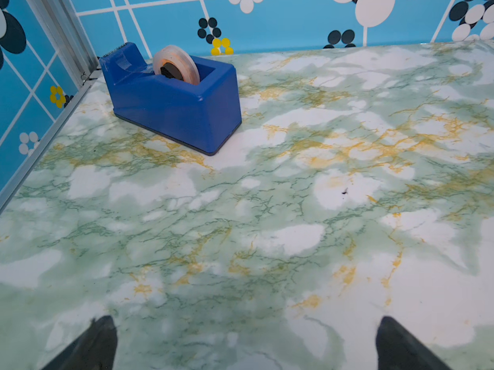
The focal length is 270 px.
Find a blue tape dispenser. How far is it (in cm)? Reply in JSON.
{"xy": [184, 105], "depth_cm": 26.2}
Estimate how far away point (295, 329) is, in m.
0.181
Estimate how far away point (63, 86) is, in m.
0.409
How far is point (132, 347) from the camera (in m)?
0.187
